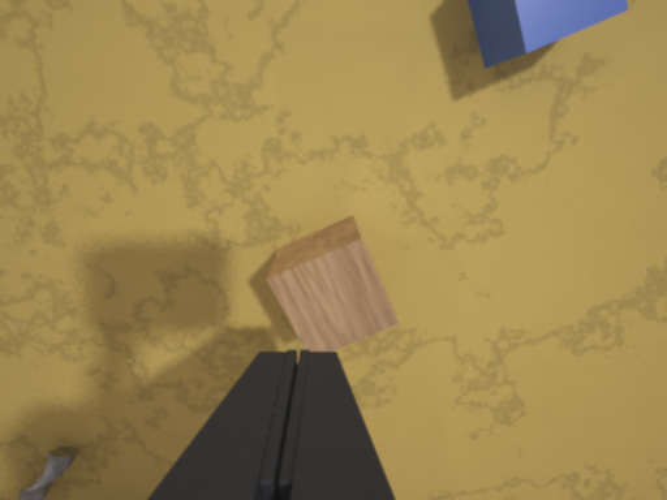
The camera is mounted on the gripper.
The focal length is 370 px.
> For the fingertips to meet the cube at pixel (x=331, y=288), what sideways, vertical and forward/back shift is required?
Estimate: 8 millimetres right, 14 millimetres up and 23 millimetres forward.
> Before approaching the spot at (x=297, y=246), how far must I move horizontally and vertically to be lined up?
Adjust 5 millimetres left and 19 millimetres up.
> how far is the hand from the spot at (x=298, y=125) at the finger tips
Around 80 millimetres, I'd say.
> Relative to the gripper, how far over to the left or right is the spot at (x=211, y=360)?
For the spot at (x=211, y=360): 42 millimetres left.
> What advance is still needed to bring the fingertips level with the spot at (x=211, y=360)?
50 millimetres forward.
